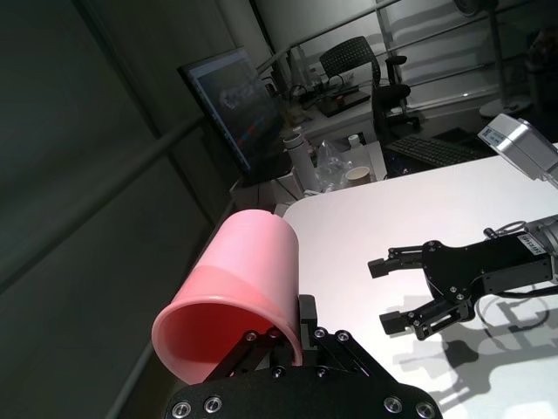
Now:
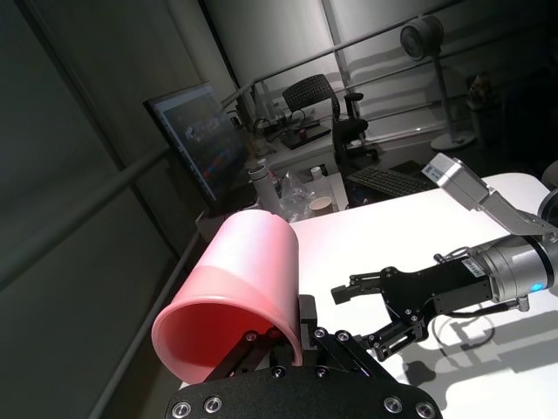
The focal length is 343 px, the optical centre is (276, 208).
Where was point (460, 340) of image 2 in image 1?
[508, 322]
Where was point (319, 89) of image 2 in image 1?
[359, 52]
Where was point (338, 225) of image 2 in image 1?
[375, 196]
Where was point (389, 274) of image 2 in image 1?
[432, 248]
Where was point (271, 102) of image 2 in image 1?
[308, 68]
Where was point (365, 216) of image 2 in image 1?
[405, 187]
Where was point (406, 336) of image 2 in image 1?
[450, 315]
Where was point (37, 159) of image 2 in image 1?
[78, 127]
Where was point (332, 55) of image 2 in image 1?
[374, 14]
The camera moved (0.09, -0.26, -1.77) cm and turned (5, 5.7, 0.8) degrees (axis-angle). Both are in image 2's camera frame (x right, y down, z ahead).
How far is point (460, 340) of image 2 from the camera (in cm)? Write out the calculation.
Same point in image 1: (508, 322)
Lens distortion: small
Without the rotation = (508, 322) rotated by (-5, -5.7, -0.8) degrees = (469, 345)
Disparity in x = 469 − 460 = 9 px, too small to triangulate
Estimated depth ≈ 40.6 cm
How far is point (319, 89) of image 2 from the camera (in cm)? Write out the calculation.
Same point in image 1: (359, 52)
Lens distortion: small
Without the rotation = (359, 52) rotated by (-5, -5.7, -0.8) degrees = (320, 88)
Disparity in x = 320 − 319 = 1 px, too small to triangulate
Estimated depth ≈ 304.3 cm
